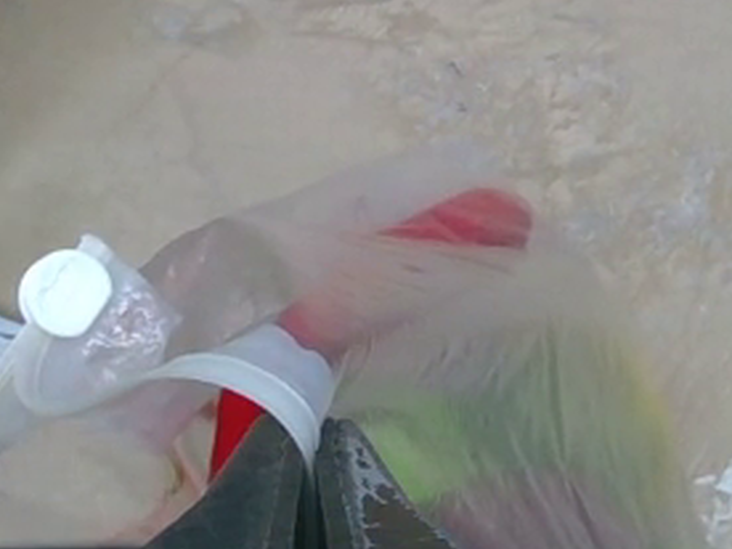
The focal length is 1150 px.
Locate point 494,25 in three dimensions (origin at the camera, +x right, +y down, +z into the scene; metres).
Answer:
(0.052, -0.101, 0.459)

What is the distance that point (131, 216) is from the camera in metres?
0.45

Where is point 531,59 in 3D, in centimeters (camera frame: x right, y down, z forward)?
(6.5, -8.6, 45.3)

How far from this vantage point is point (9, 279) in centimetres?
44.7

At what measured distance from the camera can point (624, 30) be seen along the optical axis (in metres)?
0.45

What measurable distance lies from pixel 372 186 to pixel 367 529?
13.61 inches

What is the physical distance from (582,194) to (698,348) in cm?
6.9

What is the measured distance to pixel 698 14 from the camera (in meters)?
0.45

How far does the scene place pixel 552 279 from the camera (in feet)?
1.38

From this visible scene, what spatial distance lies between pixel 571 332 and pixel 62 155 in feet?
0.70

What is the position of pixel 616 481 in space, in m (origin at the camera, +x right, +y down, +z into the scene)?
(0.082, 0.067, 0.389)

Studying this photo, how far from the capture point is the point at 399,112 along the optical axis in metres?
0.45

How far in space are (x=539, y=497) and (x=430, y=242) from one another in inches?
3.93

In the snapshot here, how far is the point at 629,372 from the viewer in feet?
1.33

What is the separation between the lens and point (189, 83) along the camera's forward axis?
0.47 meters

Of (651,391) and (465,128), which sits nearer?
(651,391)

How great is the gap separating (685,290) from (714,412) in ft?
0.14

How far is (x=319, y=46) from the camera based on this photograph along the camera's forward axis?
465mm

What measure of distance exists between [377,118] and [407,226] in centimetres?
4.9
